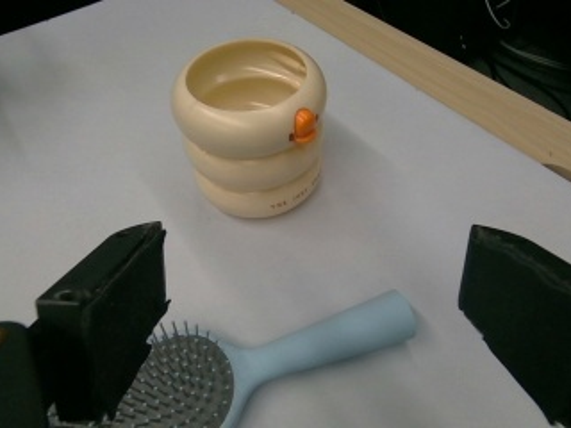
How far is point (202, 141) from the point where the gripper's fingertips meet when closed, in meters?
0.15

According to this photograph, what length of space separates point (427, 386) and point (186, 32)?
0.45m

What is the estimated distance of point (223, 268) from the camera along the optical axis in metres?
0.28

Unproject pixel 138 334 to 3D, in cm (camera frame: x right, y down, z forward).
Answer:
(-3.0, 2.5, 7.9)

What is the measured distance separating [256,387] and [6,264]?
21.4cm

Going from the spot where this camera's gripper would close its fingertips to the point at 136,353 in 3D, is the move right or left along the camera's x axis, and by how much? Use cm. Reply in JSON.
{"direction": "left", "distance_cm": 3.6}

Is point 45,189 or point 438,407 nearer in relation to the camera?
point 438,407

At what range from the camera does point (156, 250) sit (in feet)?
0.28

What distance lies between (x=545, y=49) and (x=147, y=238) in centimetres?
182.4

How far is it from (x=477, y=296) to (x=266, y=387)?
0.17m

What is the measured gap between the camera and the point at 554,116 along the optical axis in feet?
1.27

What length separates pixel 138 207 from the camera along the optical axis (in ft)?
1.03

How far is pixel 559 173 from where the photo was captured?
34.4cm

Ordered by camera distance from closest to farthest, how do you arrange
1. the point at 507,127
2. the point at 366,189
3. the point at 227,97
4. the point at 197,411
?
the point at 197,411, the point at 227,97, the point at 366,189, the point at 507,127

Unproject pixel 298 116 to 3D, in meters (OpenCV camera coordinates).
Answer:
(0.008, -0.058, 0.232)

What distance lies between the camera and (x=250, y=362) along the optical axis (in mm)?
226

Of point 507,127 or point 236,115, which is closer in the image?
point 236,115

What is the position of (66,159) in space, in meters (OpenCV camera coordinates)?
(-0.201, -0.050, 0.349)

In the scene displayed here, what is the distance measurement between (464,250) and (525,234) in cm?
5.0

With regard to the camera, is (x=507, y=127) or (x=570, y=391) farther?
(x=507, y=127)

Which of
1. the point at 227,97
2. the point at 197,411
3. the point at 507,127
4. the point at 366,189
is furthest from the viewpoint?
the point at 507,127

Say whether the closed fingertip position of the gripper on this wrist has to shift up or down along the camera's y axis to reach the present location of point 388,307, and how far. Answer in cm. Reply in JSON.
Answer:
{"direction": "down", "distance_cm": 4.9}

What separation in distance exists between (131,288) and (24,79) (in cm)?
47.1

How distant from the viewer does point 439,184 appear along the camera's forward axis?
31.6cm

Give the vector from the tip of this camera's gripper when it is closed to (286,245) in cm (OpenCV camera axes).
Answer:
(-0.5, 1.6, 17.4)

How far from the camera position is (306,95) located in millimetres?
236

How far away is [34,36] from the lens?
0.48m
